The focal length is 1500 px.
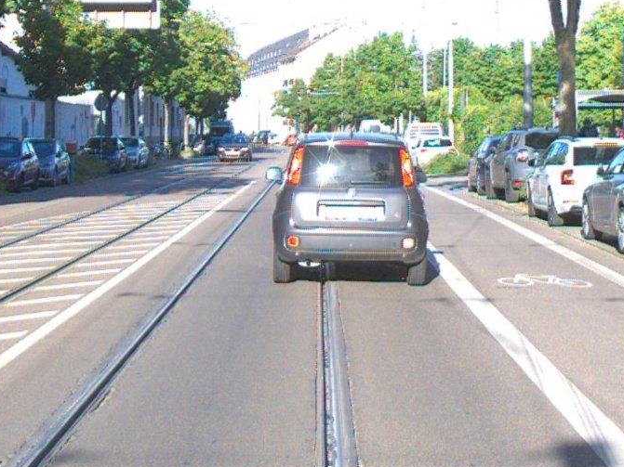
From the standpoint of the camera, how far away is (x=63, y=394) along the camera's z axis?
894 centimetres

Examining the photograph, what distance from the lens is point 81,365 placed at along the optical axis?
10105 mm

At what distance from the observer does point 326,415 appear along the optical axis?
821 cm

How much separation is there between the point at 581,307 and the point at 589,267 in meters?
4.06

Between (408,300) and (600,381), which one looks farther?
(408,300)

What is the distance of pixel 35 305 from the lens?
1347cm

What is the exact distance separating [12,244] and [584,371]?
480 inches

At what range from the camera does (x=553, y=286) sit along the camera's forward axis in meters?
15.5

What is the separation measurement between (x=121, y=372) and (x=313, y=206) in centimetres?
524

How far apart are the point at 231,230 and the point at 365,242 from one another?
9.39 metres

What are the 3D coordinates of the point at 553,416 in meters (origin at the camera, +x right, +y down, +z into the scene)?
(1.34, 0.97, 8.40)

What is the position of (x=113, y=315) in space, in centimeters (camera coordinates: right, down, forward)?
(-167, 65, 1274)

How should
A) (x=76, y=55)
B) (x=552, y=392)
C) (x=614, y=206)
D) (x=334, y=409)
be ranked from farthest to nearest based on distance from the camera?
(x=76, y=55) > (x=614, y=206) > (x=552, y=392) > (x=334, y=409)

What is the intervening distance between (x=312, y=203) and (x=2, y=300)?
122 inches

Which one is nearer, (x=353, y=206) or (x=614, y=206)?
(x=353, y=206)

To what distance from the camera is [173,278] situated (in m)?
16.1

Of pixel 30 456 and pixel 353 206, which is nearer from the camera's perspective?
pixel 30 456

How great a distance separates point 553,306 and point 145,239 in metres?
9.42

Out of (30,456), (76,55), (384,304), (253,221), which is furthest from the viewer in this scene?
(76,55)

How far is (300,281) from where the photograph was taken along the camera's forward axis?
15495 mm

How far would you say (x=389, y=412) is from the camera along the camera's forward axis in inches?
329

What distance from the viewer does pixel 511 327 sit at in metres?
12.2

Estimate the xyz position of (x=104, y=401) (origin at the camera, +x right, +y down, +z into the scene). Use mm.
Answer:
(-1207, 932, 8864)
